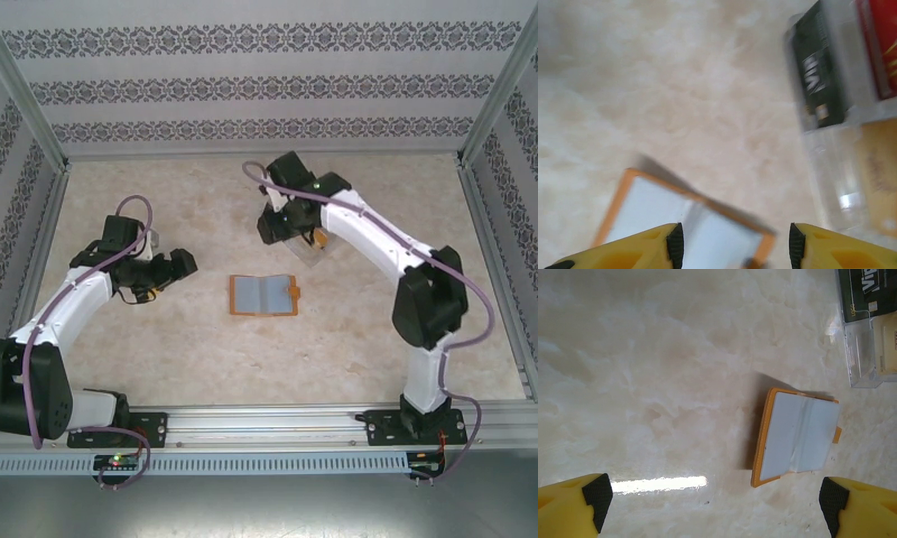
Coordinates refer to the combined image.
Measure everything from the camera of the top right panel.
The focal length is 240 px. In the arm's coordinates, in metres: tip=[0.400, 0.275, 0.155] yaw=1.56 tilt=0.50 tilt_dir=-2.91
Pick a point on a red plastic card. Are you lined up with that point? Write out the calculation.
Red plastic card: at (895, 42)
Going straight down, the gripper lands at: (754, 185)
Offset right in the image ~ 0.097 m
Offset up in the image ~ 0.104 m
Image right, in the arm's axes = (cos(yaw), sin(yaw)) = (cos(1.56), sin(1.56)) = (0.011, 1.000)
Image up, in the arm's axes = (-sin(yaw), cos(yaw)) = (-1.000, 0.011)
Move = offset right * image right + offset up * image up = 0.097 * (0.011, 1.000) + 0.104 * (-1.000, 0.011) = (-0.103, 0.098) m
New position = tip + move = (0.400, 0.275) + (-0.103, 0.098) = (0.297, 0.373) m
Length of the move = sqrt((-0.103)**2 + 0.098**2) = 0.142 m
Lined up (within 0.02 m)? 0.142 >= 0.02, so no
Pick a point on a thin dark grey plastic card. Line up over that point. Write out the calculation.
Thin dark grey plastic card: at (819, 73)
Going straight down, the gripper lands at: (754, 185)
Offset right in the image ~ 0.054 m
Offset up in the image ~ 0.095 m
Image right, in the arm's axes = (cos(yaw), sin(yaw)) = (cos(1.56), sin(1.56)) = (0.011, 1.000)
Image up, in the arm's axes = (-sin(yaw), cos(yaw)) = (-1.000, 0.011)
Move = offset right * image right + offset up * image up = 0.054 * (0.011, 1.000) + 0.095 * (-1.000, 0.011) = (-0.094, 0.055) m
New position = tip + move = (0.400, 0.275) + (-0.094, 0.055) = (0.306, 0.330) m
Length of the move = sqrt((-0.094)**2 + 0.055**2) = 0.109 m
Lined up to begin with (within 0.02 m)? 0.109 >= 0.02, so no
